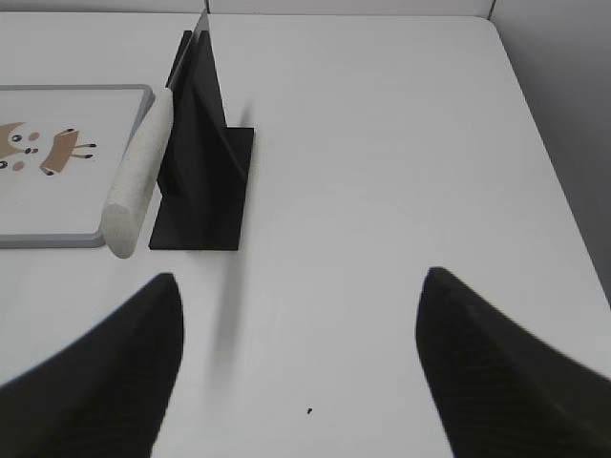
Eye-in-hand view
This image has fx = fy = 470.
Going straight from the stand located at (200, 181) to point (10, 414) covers 337 millimetres.
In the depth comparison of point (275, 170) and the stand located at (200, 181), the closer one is the stand located at (200, 181).
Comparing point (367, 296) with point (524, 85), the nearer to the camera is point (367, 296).
